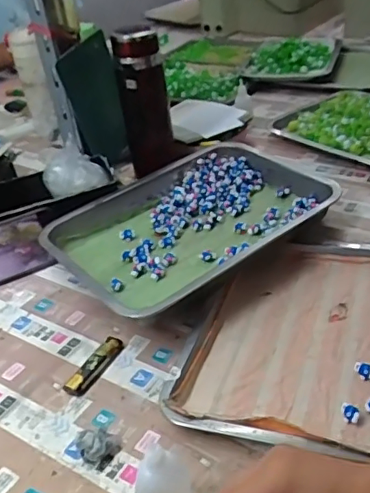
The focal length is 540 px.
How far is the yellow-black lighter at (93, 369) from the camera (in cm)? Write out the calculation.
Edges: (119, 339), (69, 394)
True size ≈ 8.2 cm
Size in the image = sqrt((119 - 69)^2 + (394 - 339)^2) = 74 px
Distance = focal length * true size / size in the image = 540 * 8.2 / 74 = 59.8 cm
